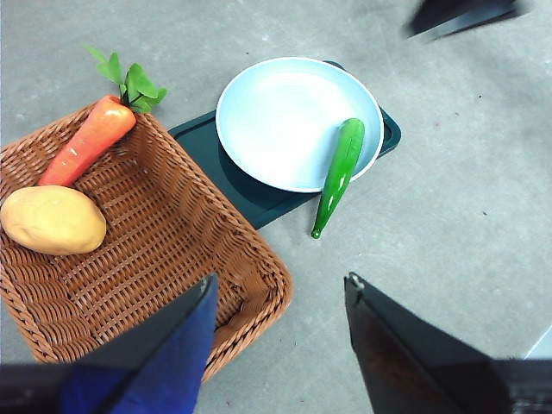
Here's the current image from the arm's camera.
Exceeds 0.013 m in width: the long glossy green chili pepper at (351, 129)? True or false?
True
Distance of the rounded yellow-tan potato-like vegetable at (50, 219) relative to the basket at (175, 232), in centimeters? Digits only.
11.2
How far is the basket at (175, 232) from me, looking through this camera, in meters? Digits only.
0.405
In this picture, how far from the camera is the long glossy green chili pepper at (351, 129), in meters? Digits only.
0.456
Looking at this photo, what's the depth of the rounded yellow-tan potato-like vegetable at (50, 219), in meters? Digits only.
0.342
